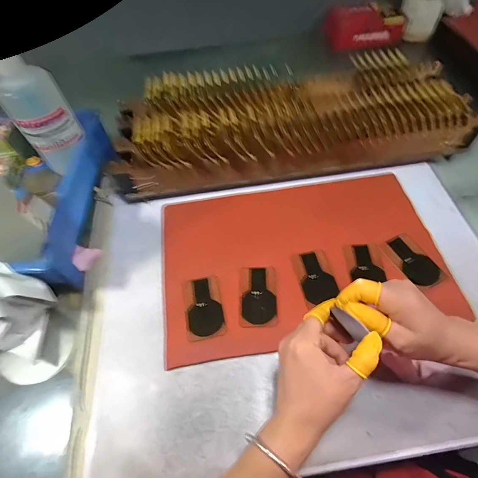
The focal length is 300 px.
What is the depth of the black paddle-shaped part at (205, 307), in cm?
38.9
